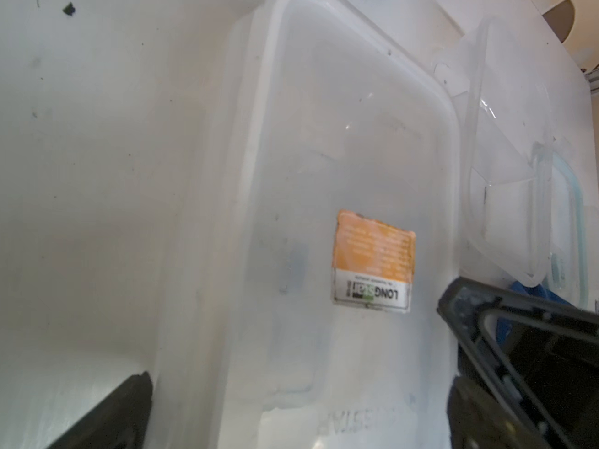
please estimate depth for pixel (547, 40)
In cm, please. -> 49 centimeters.
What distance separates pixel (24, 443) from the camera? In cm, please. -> 11 centimeters.
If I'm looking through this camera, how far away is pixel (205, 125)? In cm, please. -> 16 centimeters.
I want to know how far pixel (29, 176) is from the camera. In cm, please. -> 12 centimeters.
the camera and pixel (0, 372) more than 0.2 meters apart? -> No.
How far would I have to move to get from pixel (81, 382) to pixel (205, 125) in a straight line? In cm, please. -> 12 centimeters.
